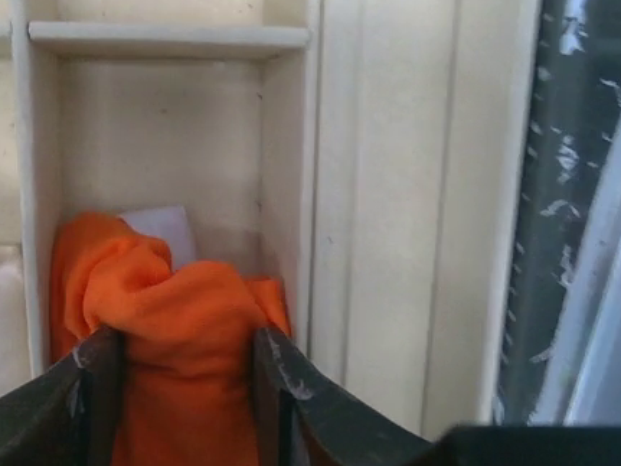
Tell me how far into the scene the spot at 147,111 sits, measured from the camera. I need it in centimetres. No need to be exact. 18
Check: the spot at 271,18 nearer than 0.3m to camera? yes
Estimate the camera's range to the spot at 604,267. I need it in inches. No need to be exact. 10
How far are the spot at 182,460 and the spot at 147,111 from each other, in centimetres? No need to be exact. 10
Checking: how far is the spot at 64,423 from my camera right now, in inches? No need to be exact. 3
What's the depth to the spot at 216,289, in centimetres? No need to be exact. 14
